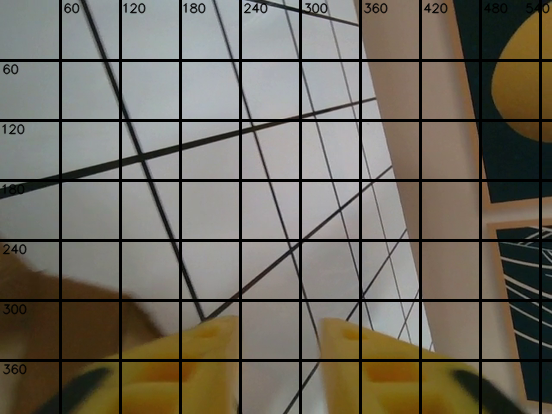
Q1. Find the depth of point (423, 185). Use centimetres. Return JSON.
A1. {"estimate_cm": 54.2}

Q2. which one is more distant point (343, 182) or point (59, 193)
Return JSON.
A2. {"estimate": "point (343, 182)"}

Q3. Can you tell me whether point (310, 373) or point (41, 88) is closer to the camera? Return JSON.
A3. {"estimate": "point (41, 88)"}

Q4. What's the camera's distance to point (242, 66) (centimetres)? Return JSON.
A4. {"estimate_cm": 25.6}

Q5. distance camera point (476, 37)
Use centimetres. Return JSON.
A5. {"estimate_cm": 45.4}

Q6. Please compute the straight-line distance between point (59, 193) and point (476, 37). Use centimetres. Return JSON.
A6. {"estimate_cm": 52.7}

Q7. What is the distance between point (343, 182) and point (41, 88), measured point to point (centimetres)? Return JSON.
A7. {"estimate_cm": 28.4}

